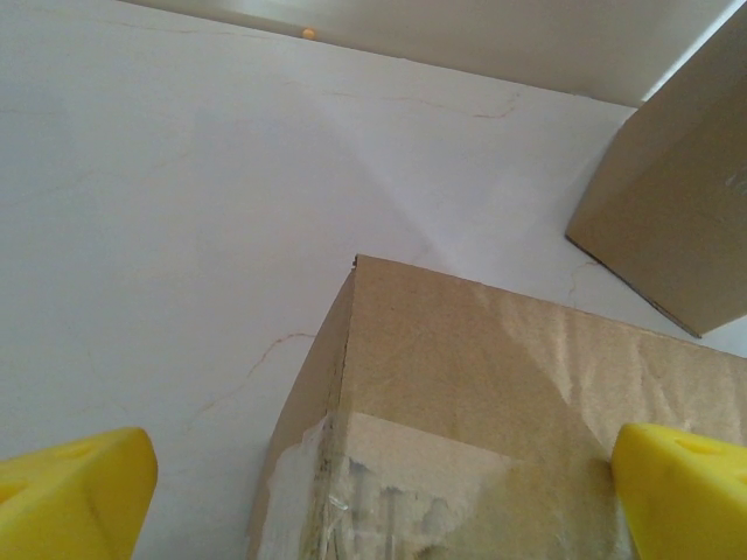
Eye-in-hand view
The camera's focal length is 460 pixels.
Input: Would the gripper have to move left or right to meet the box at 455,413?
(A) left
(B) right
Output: B
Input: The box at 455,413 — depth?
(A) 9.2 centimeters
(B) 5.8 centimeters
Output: A
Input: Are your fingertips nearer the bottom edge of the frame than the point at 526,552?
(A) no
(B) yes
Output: A
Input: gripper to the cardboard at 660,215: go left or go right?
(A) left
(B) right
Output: B
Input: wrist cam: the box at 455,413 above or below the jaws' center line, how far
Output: up 0.8 centimeters
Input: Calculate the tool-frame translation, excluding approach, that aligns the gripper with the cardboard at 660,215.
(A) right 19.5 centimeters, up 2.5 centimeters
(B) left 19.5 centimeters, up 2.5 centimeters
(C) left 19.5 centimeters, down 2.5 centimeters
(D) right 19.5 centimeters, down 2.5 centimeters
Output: D
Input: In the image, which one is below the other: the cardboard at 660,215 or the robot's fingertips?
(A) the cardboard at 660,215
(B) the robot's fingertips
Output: B
